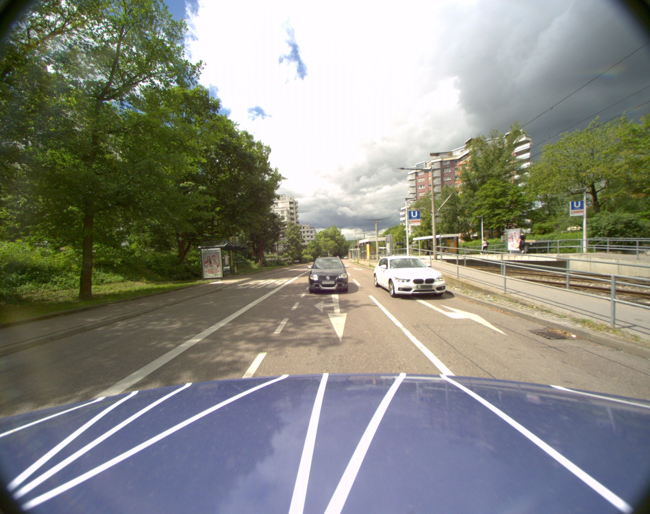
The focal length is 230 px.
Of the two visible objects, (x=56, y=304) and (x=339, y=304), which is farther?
(x=56, y=304)

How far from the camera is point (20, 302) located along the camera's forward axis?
361 inches

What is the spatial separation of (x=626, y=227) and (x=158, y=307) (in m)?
34.1

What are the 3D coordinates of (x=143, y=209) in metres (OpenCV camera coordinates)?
(-6.55, -1.78, 8.19)

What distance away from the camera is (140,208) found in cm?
844

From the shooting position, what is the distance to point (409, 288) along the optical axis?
7.26 metres

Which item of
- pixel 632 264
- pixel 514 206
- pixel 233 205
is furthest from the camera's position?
pixel 514 206

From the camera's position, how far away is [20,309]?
8329 mm

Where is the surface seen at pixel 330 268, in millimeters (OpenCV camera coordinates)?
(249, 488, 12096)

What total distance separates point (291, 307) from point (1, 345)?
6.12m

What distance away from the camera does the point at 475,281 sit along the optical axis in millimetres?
8647

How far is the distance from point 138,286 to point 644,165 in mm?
35394

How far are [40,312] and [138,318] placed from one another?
4640 millimetres

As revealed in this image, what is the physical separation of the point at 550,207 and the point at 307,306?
206 feet

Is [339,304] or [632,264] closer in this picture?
[339,304]

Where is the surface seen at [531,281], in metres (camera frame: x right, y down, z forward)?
(10.45, 1.10, 11.66)

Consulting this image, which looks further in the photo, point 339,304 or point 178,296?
point 178,296

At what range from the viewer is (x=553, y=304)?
5733 millimetres

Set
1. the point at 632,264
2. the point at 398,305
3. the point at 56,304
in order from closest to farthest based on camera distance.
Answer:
the point at 398,305, the point at 56,304, the point at 632,264

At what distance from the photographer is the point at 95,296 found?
10.9m

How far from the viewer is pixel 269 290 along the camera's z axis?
1161 centimetres

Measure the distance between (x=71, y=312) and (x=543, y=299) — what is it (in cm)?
1416

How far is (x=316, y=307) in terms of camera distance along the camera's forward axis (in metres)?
7.39
